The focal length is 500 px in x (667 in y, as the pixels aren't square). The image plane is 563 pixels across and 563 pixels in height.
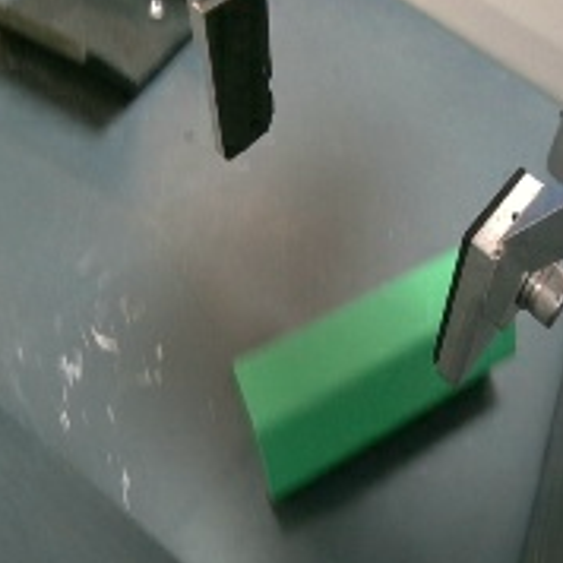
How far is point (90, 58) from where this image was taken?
26.2 centimetres

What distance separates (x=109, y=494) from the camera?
0.18 m

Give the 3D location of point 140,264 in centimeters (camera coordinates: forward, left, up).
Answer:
(23.6, 6.5, 0.6)

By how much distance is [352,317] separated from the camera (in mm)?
170

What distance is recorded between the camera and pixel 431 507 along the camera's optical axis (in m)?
0.17

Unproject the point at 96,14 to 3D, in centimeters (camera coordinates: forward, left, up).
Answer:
(32.9, 11.7, 12.7)

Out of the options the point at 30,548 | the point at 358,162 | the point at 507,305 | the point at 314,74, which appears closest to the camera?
the point at 507,305

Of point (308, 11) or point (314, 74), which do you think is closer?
point (314, 74)

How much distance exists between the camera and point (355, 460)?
0.598 feet

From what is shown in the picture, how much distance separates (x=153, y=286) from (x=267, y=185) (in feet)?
0.23

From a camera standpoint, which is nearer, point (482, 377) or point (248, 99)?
point (248, 99)

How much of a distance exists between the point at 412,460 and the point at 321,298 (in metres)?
0.07

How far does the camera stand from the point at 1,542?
0.14 m

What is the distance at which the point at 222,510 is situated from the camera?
0.18 metres

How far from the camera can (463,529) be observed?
16.7cm

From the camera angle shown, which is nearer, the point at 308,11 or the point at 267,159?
the point at 267,159

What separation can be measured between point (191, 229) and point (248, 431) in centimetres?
8.8

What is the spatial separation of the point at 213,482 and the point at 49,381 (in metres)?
0.08

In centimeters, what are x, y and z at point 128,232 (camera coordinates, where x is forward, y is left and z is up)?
(24.6, 7.4, 1.7)

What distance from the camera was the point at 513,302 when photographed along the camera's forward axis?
0.11 meters

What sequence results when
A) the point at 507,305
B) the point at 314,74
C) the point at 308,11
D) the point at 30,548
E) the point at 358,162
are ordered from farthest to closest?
the point at 308,11 → the point at 314,74 → the point at 358,162 → the point at 30,548 → the point at 507,305

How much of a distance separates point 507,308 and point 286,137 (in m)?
0.18

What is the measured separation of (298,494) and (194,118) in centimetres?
17.6
